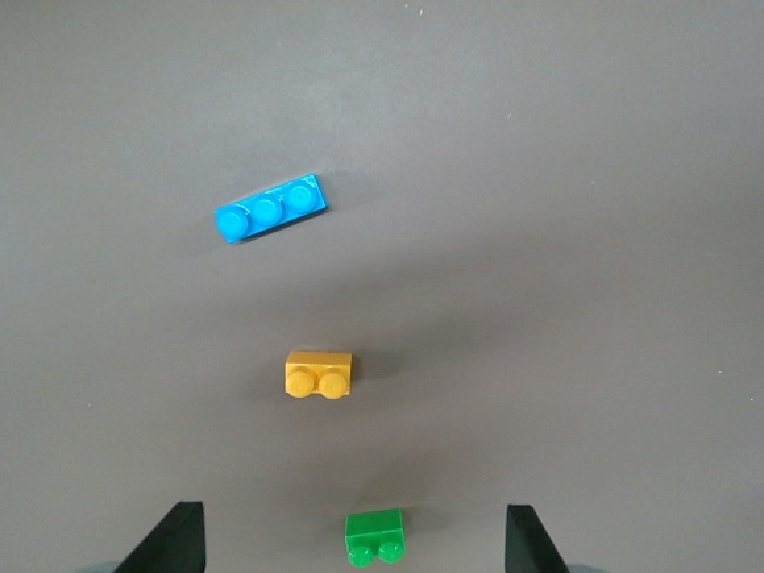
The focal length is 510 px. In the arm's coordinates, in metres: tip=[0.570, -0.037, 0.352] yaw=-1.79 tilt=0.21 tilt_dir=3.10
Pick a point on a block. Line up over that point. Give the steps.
Block: pixel (270, 210)
Going straight down, the gripper lands at: (364, 280)
Gap right in the picture ≈ -0.078 m
Gap up in the picture ≈ 0.074 m
Picture right, in the arm's axes = (cos(yaw), sin(yaw)) = (cos(-1.79), sin(-1.79)) = (-0.217, -0.976)
Picture up, in the arm's axes = (-sin(yaw), cos(yaw)) = (0.976, -0.217)
Move = gap right · picture right + gap up · picture up = -0.078 · (-0.217, -0.976) + 0.074 · (0.976, -0.217) = (0.089, 0.060) m
Goal = tip + move = (0.570, -0.037) + (0.089, 0.060) = (0.659, 0.023) m
Distance to move = √(0.089² + 0.060²) = 0.107 m
Lined up before the move (within 0.02 m)? 0.107 ≥ 0.02, so no
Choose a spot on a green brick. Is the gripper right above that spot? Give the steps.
Green brick: pixel (373, 532)
Going straight down, the gripper lands at: (364, 280)
Gap right in the picture ≈ 0.000 m
Gap up in the picture ≈ -0.264 m
Picture right, in the arm's axes = (cos(yaw), sin(yaw)) = (cos(-1.79), sin(-1.79)) = (-0.217, -0.976)
Picture up, in the arm's axes = (-sin(yaw), cos(yaw)) = (0.976, -0.217)
Move = gap right · picture right + gap up · picture up = 0.000 · (-0.217, -0.976) + (-0.264) · (0.976, -0.217) = (-0.258, 0.057) m
Goal = tip + move = (0.570, -0.037) + (-0.258, 0.057) = (0.312, 0.020) m
Distance to move = √((-0.258)² + 0.057²) = 0.264 m
Lined up (within 0.02 m)? 0.264 ≥ 0.02, so no
